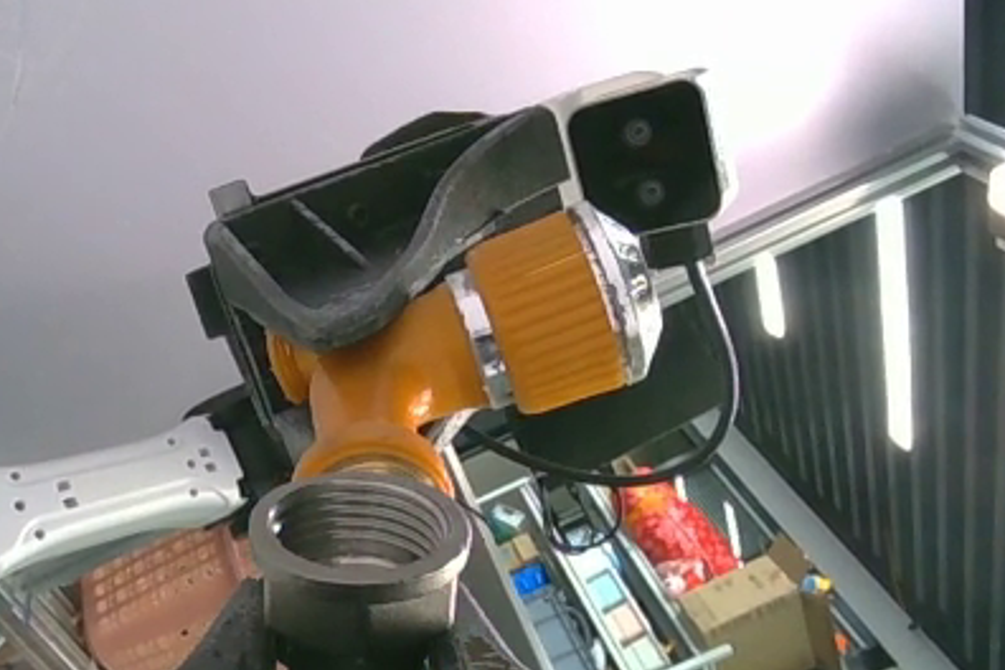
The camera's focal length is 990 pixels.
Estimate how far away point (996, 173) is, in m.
0.766
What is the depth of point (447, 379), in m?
0.194
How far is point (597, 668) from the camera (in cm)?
421.8
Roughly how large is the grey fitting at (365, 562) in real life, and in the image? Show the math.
Actual span ≈ 2.3 cm
Edge pixels: (257, 562), (465, 562)
Span in the image = 465 - 257 = 208 px
